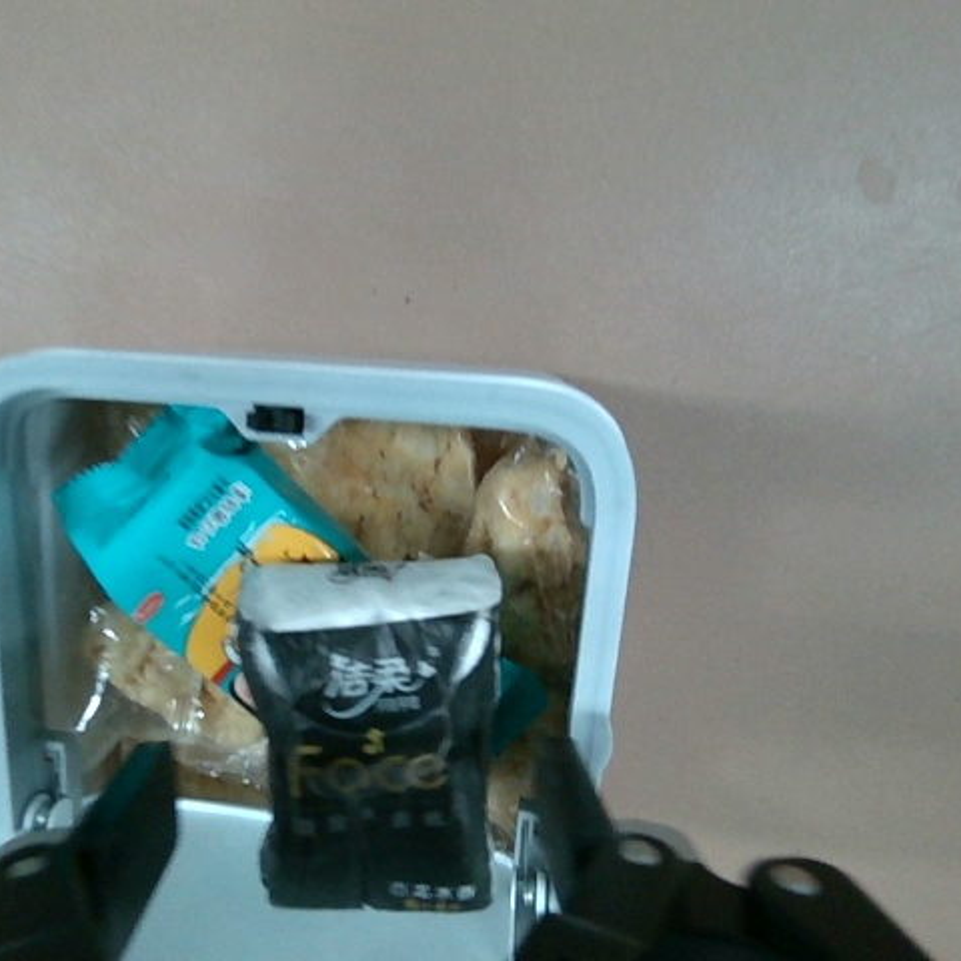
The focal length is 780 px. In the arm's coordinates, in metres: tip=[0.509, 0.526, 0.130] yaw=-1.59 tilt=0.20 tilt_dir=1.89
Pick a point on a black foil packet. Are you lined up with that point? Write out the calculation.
Black foil packet: at (373, 731)
Where the gripper would land: (356, 765)
Error right in the image ≈ 0.007 m
Error up in the image ≈ 0.013 m
Image right, in the arm's axes = (cos(yaw), sin(yaw)) = (cos(-1.59), sin(-1.59)) = (-0.019, -1.000)
Image up, in the arm's axes = (-sin(yaw), cos(yaw)) = (1.000, -0.019)
Move = error right × image right + error up × image up = 0.007 × (-0.019, -1.000) + 0.013 × (1.000, -0.019) = (0.013, -0.007) m
Target = tip + move = (0.509, 0.526) + (0.013, -0.007) = (0.522, 0.519) m
Distance to move = √(0.013² + (-0.007)²) = 0.015 m
Lined up (within 0.02 m)? 0.015 < 0.02, so yes
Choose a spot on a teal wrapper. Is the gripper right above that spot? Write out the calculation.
Teal wrapper: at (193, 529)
Where the gripper would land: (356, 765)
Error right in the image ≈ -0.039 m
Error up in the image ≈ 0.047 m
Image right, in the arm's axes = (cos(yaw), sin(yaw)) = (cos(-1.59), sin(-1.59)) = (-0.019, -1.000)
Image up, in the arm's axes = (-sin(yaw), cos(yaw)) = (1.000, -0.019)
Move = error right × image right + error up × image up = -0.039 × (-0.019, -1.000) + 0.047 × (1.000, -0.019) = (0.048, 0.038) m
Target = tip + move = (0.509, 0.526) + (0.048, 0.038) = (0.557, 0.564) m
Distance to move = √(0.048² + 0.038²) = 0.061 m
Lined up (within 0.02 m)? 0.061 ≥ 0.02, so no
